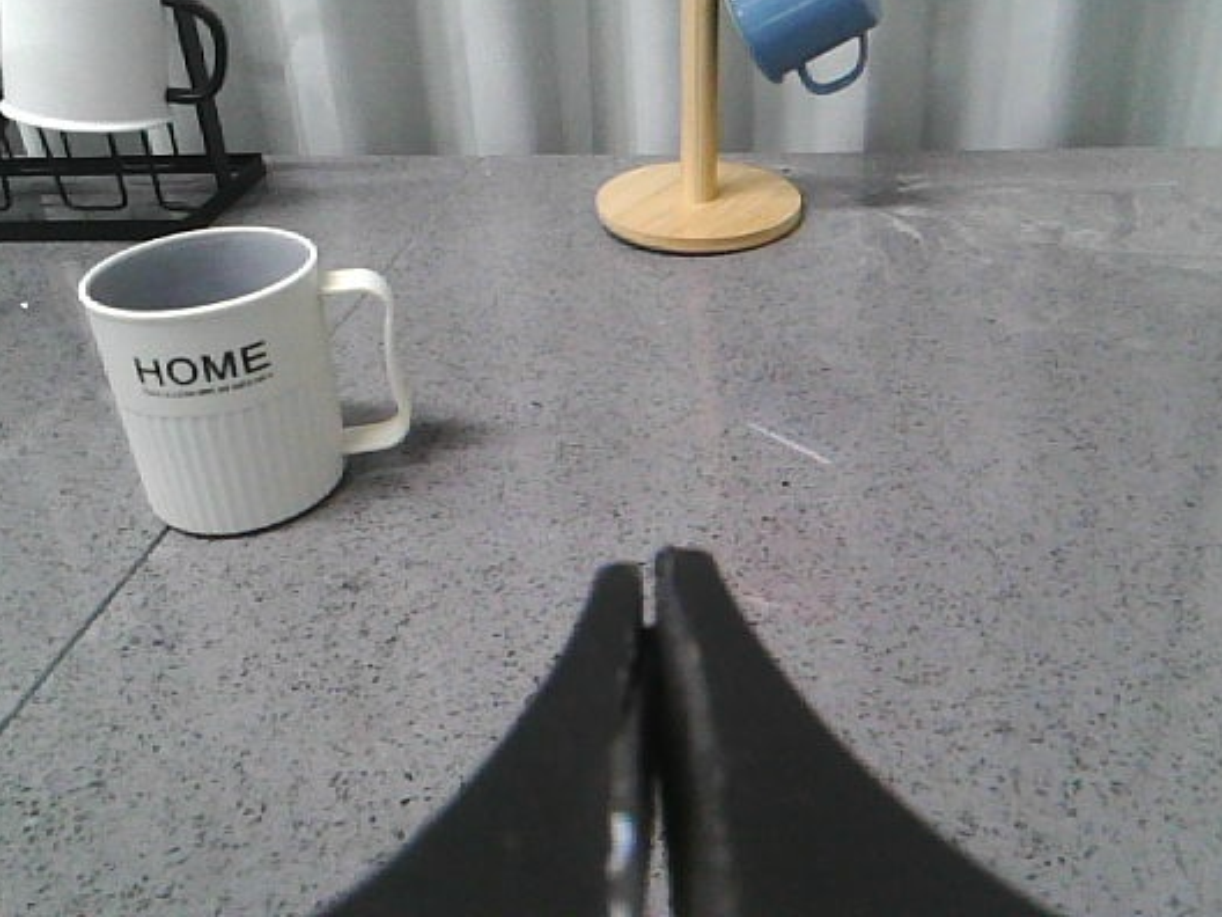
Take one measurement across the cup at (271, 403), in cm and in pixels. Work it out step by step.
Actual span ≈ 11.6 cm
Opposite edges: (213, 230), (307, 508)
Apparent span = √((307 - 213)² + (508 - 230)²) = 293 px
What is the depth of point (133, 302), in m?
0.43
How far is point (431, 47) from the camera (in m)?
0.84
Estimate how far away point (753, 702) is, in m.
0.08
